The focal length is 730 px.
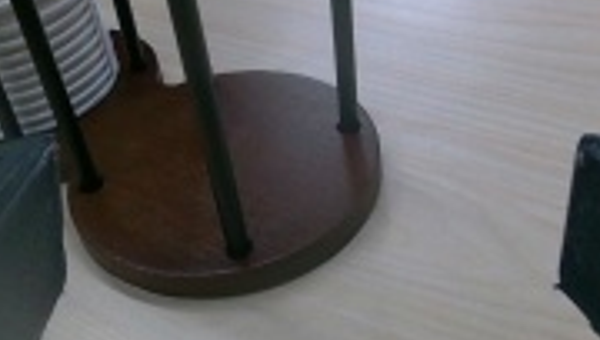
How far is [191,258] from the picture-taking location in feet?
0.698

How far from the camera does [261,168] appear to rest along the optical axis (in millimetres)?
240

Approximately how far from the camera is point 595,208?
8.3 cm

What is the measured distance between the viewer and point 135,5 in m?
0.376

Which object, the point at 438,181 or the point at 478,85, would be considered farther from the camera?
the point at 478,85

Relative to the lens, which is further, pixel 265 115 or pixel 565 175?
pixel 265 115

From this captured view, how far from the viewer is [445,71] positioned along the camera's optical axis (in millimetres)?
290

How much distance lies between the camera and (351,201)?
22.3 centimetres

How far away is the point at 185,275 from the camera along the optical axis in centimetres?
20.9

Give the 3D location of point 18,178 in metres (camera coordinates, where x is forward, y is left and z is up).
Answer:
(0.073, 0.029, -0.001)

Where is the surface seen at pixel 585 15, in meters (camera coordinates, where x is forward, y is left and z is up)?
(0.310, -0.119, 0.066)

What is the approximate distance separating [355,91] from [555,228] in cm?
7.4

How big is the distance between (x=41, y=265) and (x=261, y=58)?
0.806 feet

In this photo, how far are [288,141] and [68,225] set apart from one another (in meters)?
0.081

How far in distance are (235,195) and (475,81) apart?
5.04 inches

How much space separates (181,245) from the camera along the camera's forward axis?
0.712 feet

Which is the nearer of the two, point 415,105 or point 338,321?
point 338,321
